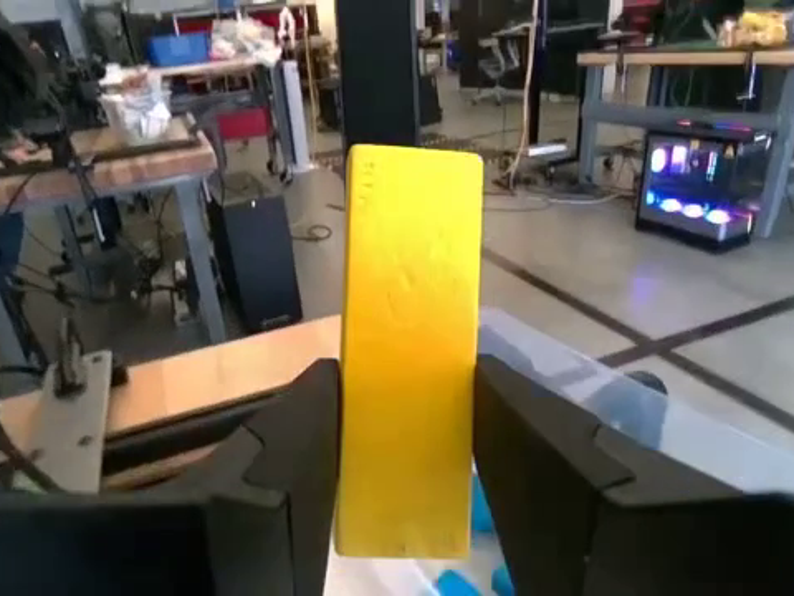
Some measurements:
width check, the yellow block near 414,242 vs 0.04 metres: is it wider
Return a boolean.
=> false
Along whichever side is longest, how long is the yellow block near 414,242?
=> 0.075 metres
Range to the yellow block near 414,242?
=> 0.099 metres
